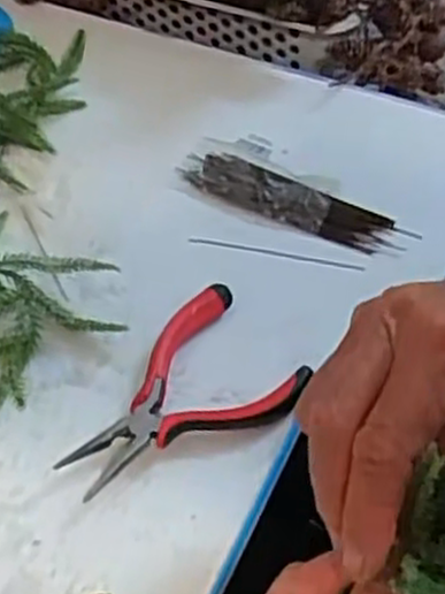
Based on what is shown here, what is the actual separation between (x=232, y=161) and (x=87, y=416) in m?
0.186

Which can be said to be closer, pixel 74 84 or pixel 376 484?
pixel 376 484

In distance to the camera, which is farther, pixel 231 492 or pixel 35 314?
pixel 35 314

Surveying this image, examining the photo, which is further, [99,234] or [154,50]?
[154,50]

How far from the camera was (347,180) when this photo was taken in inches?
20.61

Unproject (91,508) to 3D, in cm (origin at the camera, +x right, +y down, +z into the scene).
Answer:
(-6.1, 9.8, 40.8)

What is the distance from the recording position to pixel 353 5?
60.0cm

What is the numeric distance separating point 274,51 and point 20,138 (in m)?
0.211

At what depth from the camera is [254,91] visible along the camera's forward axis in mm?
582

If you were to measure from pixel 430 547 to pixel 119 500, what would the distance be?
14.9 cm

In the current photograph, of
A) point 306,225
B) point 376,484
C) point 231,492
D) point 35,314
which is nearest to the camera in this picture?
point 376,484

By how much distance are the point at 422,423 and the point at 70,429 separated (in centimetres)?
20.4

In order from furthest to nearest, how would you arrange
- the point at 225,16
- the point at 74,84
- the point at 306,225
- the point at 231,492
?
the point at 225,16
the point at 74,84
the point at 306,225
the point at 231,492

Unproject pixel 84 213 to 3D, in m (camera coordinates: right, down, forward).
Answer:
(-0.084, -0.051, 0.521)

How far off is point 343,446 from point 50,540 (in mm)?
167

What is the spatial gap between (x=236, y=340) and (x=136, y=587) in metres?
0.138

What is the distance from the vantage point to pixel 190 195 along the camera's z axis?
20.84 inches

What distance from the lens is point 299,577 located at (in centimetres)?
33.4

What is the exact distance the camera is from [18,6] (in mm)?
654

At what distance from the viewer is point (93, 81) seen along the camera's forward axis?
59.1 cm

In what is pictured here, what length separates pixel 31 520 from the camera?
1.331ft

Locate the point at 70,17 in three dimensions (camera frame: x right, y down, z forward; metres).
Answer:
(-0.115, -0.211, 0.645)

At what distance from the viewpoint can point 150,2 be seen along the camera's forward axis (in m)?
0.666
